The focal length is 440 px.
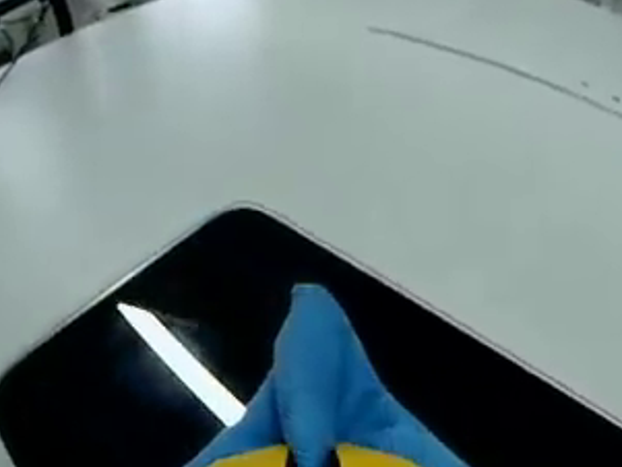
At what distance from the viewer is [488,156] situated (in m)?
0.250

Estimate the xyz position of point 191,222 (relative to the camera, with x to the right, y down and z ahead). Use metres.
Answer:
(-0.060, -0.006, 0.216)

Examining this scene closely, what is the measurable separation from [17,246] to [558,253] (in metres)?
0.289

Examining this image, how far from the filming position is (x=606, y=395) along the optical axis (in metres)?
0.133

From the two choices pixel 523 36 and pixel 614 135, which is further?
pixel 523 36

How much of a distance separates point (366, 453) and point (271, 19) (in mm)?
498

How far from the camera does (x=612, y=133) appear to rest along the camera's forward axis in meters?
0.278

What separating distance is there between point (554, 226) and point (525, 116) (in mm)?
124

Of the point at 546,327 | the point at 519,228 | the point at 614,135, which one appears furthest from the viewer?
the point at 614,135

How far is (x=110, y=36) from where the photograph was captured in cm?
51.7

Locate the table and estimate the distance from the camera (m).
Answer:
(430, 162), 0.245 m

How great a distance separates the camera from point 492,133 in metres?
0.269

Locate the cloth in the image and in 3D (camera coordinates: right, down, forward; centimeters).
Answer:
[323,406], at (0.4, 4.8, 11.6)

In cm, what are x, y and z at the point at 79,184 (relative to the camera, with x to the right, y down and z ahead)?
(-14.6, -3.2, 24.9)

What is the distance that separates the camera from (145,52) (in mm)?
433

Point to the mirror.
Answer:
[100, 410]

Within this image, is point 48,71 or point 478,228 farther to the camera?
point 48,71

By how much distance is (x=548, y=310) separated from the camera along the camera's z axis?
166mm

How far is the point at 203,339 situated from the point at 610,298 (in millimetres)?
181

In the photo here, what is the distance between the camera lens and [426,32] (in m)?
0.429
